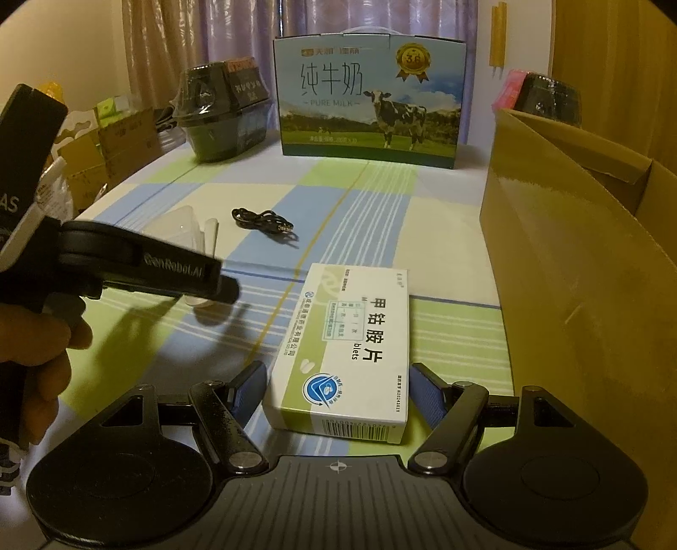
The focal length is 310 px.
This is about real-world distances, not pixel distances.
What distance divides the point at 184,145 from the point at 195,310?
53.9 cm

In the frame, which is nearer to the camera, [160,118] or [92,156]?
[92,156]

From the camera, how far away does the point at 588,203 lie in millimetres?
97

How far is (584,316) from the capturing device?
0.325 feet

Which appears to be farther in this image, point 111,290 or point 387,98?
point 387,98

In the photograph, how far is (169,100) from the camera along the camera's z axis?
4.411 ft

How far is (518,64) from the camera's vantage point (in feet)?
1.752

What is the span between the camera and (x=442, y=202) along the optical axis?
34.9cm

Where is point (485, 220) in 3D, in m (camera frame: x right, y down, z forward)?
(0.148, -0.072, 0.289)

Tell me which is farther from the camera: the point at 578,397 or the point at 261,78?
the point at 261,78

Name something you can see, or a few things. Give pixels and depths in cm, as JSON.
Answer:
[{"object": "white-and-green medicine box", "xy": [347, 347], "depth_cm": 14.9}, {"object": "tall cardboard box", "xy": [571, 275], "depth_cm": 11.3}]

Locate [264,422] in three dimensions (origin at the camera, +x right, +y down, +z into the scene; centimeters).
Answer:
(-4.0, 7.1, 16.1)

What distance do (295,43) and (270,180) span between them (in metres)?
0.211

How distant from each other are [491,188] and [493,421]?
0.819 feet

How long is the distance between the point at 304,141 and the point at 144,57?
1662mm

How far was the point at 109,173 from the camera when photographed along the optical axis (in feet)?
2.821

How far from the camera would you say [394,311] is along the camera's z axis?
164mm

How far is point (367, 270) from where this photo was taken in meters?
0.189
